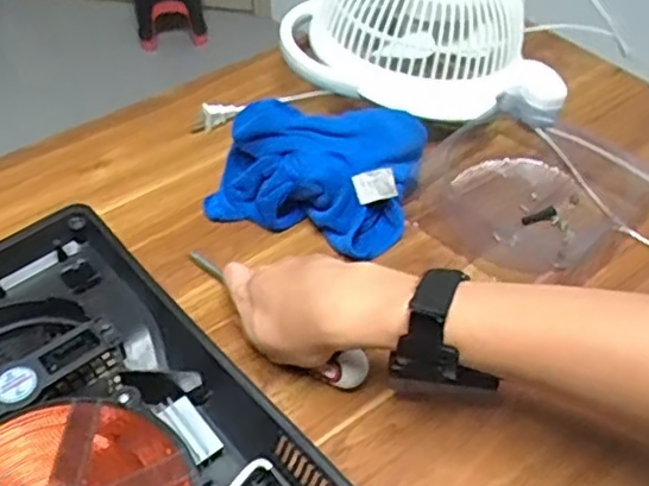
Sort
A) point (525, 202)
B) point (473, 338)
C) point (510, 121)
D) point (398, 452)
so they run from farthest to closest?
point (510, 121) → point (525, 202) → point (398, 452) → point (473, 338)

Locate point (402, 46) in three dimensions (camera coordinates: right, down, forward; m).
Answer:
(0.075, -0.189, 0.669)

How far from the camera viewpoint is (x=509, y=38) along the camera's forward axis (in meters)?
0.730

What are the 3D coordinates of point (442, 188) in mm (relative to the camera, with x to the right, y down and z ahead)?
(103, -48, 608)

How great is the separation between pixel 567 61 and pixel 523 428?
1.885 ft

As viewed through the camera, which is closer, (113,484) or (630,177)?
(113,484)

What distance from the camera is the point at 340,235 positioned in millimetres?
597

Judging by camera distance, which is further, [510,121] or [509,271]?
[510,121]

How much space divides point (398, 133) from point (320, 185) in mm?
88

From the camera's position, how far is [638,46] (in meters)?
0.813

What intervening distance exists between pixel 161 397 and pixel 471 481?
0.209 meters

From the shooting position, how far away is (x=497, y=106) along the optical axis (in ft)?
2.329

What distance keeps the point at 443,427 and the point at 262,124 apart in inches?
11.68

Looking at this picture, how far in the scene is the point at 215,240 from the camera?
1.994 feet

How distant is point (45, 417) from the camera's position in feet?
1.384

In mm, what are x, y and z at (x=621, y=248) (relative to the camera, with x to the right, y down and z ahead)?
(262, 5, 616)

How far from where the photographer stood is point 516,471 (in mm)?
457

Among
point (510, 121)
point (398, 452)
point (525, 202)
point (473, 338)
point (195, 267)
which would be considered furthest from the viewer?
point (510, 121)

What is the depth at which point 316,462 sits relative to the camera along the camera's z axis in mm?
405

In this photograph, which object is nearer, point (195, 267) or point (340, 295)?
point (340, 295)

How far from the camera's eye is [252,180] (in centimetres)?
61.3

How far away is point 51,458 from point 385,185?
0.321 metres
